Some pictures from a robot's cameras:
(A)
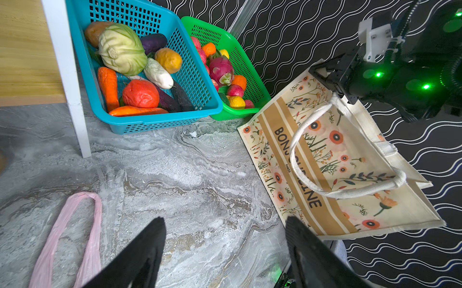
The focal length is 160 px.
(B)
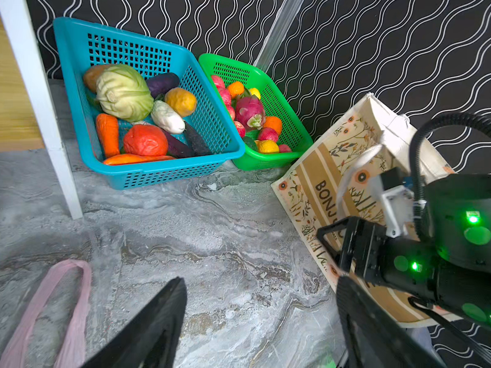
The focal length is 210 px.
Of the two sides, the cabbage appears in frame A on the left.
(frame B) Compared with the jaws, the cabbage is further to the left in the image.
